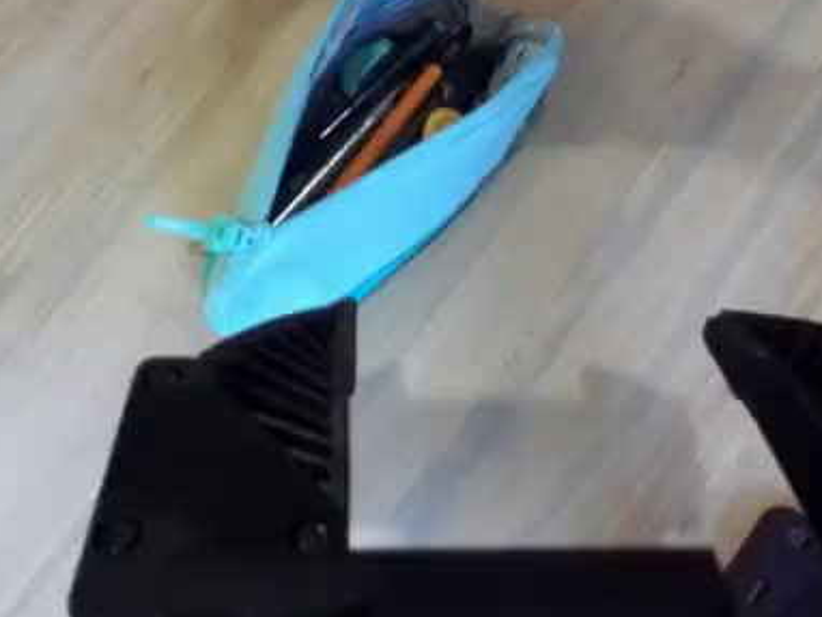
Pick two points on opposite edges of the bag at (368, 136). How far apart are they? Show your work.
Real size ≈ 23.2 cm
Opposite edges: (213, 327), (478, 3)
Apparent size = √((478 - 213)² + (327 - 3)²) = 419 px
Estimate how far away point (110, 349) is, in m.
0.459
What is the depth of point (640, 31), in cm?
46.9
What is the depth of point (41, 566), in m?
0.436
